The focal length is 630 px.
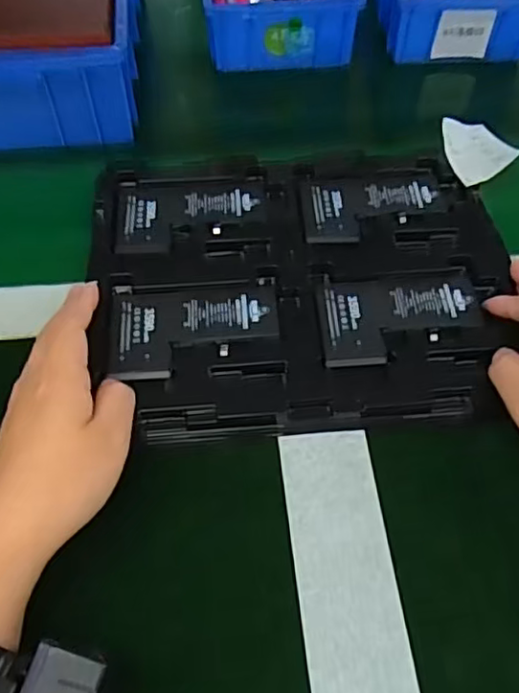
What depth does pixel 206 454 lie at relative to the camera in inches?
13.70

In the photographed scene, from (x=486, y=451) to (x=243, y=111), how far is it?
1.403ft

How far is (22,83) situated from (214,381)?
273mm

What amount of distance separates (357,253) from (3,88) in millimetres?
285

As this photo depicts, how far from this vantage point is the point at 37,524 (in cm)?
28.5

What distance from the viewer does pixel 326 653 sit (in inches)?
12.00

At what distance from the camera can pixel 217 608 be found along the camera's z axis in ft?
1.029

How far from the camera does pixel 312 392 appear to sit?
359mm

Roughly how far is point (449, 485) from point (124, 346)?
0.662 feet

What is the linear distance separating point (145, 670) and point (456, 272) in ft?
0.961

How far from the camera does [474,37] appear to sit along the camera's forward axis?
548mm

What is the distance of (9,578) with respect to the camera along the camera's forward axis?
275mm

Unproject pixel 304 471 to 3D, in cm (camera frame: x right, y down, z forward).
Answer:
(2.6, 7.0, 35.3)

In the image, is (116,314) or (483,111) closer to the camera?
(116,314)

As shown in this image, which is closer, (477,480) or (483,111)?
(477,480)

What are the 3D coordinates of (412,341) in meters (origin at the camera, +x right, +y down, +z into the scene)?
(0.092, -0.003, 0.377)

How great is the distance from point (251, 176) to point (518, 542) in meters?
0.299

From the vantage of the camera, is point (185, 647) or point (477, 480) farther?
point (477, 480)

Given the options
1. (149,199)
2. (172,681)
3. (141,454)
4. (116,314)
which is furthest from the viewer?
(149,199)

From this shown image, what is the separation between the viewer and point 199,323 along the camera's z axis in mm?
386

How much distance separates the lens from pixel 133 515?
0.323 m

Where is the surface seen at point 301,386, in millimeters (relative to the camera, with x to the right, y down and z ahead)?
(24, 23, 361)

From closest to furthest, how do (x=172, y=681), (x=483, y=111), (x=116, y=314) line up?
(x=172, y=681)
(x=116, y=314)
(x=483, y=111)
